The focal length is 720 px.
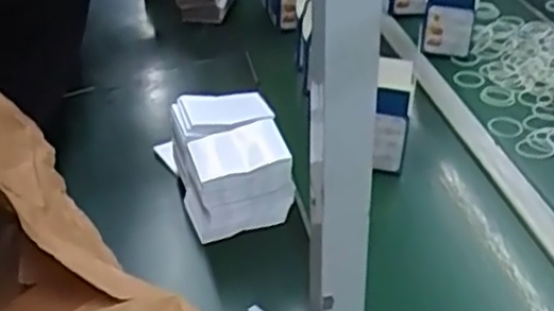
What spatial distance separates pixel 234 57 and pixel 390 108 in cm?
37.9

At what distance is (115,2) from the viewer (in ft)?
4.514

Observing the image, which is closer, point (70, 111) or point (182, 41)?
point (70, 111)

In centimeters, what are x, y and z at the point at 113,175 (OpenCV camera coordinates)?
(-21.9, 2.7, 95.8)

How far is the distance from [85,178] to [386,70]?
0.417m

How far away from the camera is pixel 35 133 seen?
72.8 cm

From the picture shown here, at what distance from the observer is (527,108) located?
3.393 feet

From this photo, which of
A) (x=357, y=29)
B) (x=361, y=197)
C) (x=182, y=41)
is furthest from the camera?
(x=182, y=41)

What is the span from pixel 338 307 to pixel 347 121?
191 mm

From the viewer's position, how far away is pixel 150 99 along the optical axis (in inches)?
42.93

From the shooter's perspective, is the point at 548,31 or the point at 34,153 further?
the point at 548,31

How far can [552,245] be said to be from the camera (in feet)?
2.721

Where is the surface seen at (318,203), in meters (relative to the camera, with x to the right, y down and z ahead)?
(0.034, 0.039, 0.602)

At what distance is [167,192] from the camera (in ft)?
3.022

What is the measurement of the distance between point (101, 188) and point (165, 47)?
15.79 inches

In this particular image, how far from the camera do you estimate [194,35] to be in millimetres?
1262

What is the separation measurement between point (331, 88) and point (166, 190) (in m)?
0.462

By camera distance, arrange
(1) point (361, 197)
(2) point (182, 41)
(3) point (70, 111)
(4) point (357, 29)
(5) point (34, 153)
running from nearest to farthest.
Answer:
(4) point (357, 29) < (1) point (361, 197) < (5) point (34, 153) < (3) point (70, 111) < (2) point (182, 41)

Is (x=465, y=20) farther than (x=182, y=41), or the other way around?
(x=182, y=41)

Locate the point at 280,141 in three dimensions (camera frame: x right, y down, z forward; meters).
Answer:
(0.003, -0.016, 0.824)

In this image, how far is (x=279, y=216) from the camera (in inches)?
33.54

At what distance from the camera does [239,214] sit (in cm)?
81.7

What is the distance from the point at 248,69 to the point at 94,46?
0.296 m
